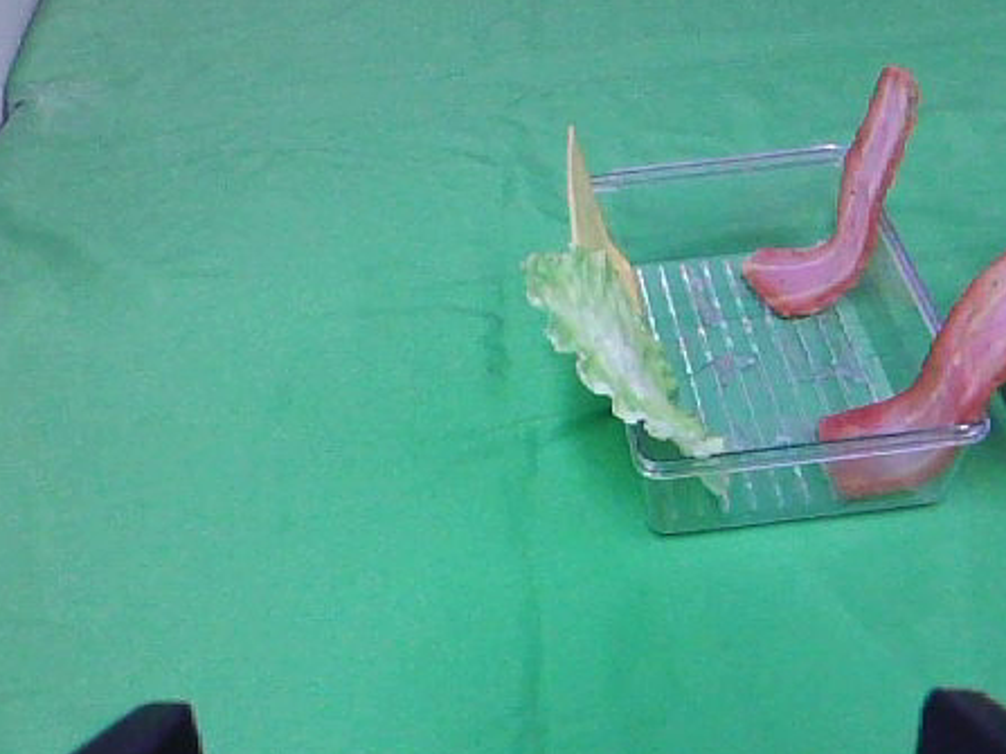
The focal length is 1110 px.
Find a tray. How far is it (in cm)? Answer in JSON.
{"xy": [761, 374], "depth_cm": 50.4}
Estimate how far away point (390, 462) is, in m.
0.481
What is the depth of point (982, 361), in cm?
41.4
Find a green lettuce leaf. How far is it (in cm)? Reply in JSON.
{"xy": [595, 322], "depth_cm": 42.9}
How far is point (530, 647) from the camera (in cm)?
41.7
